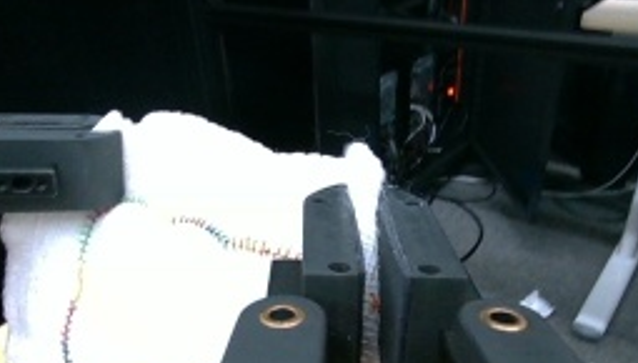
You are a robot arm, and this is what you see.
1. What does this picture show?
It shows a black robotic gripper holding a piece of white fabric in front of a dark, cluttered background.
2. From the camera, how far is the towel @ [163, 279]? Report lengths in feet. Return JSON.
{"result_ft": 0.5}
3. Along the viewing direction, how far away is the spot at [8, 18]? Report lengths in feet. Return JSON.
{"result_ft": 3.6}
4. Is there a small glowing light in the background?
Yes, a small red-orange light is glowing there.
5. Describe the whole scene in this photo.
A black gripper in the foreground pinches a white cloth with colored stitching, while another dark gripper-like part is at the left edge. Behind them are dark equipment, some cables and a small glowing red-orange light. A grey floor is visible on the right.
